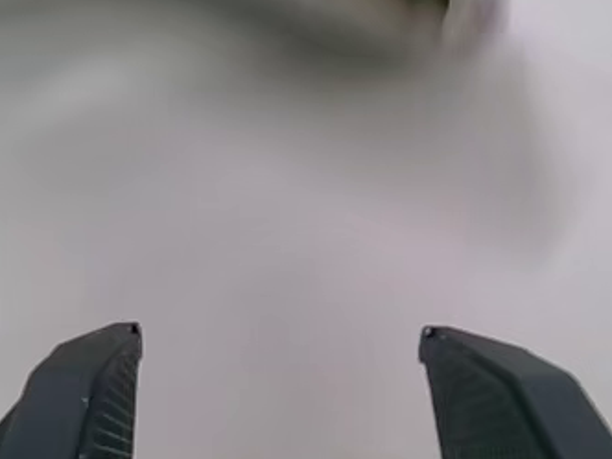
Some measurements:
Prompt: In this picture, how far from the camera is the point at 131,367? In centimetres, please. Tell me briefly.
Response: Estimated at 9 cm.

Prompt: How far is it from the point at 32,443 over to the point at 131,367? In centimetres, please. Answer in a sentence.
Response: My estimate is 3 cm.

Prompt: Tell me how far it is between the point at 115,336 and the point at 450,454. In centimetres, please. Tell me briefly.
Response: About 5 cm, straight-line.

